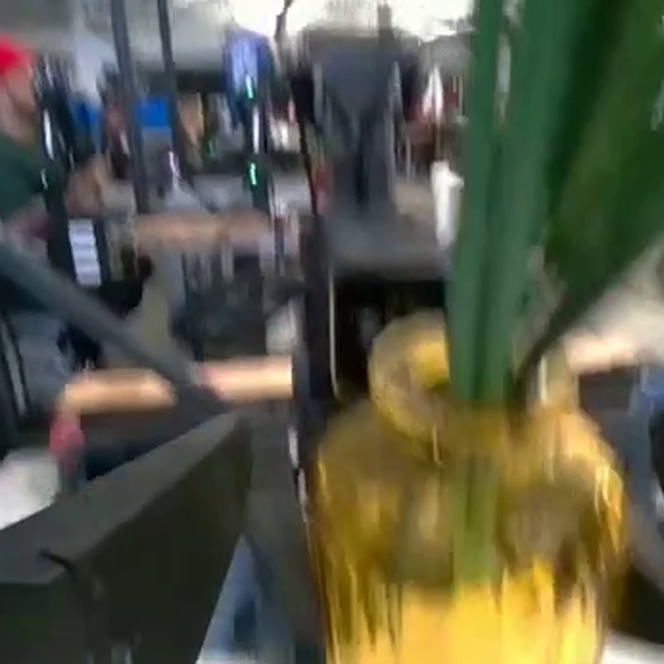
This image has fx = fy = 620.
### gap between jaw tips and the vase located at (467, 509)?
Something like 1.1 cm.

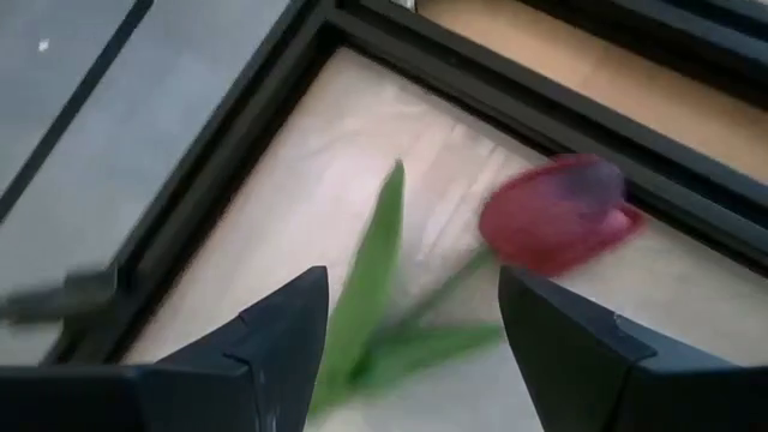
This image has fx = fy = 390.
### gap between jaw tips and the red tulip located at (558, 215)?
Something like 5.9 cm.

